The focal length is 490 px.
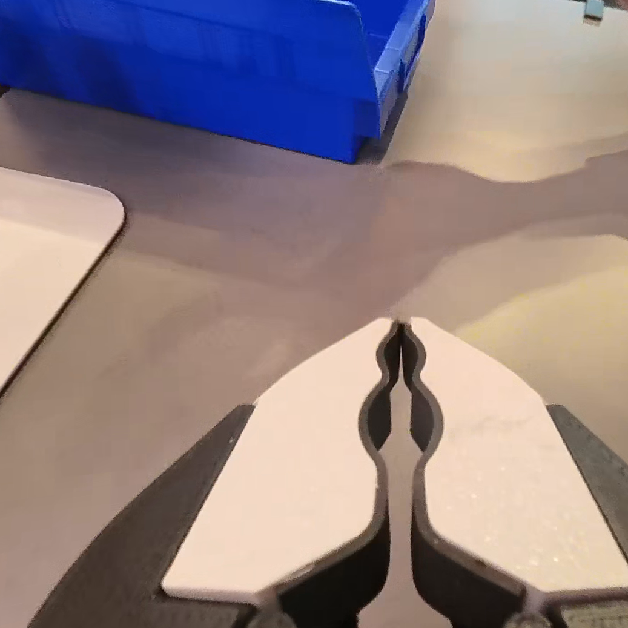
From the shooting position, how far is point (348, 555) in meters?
0.06

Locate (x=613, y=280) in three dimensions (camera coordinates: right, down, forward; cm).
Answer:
(18.9, -2.1, 27.7)

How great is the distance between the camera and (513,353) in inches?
9.76

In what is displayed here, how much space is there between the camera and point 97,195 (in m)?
0.33

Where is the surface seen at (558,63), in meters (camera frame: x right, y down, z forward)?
(0.231, -0.229, 0.442)

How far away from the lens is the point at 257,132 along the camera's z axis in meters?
0.36

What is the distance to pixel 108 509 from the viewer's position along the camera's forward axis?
21.3 centimetres

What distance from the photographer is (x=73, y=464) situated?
22.7 centimetres

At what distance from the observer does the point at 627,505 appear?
64 mm

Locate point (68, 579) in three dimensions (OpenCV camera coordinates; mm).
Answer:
(-31, 36, 68)

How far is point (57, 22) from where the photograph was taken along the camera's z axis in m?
0.35

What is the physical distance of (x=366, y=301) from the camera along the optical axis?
0.905ft
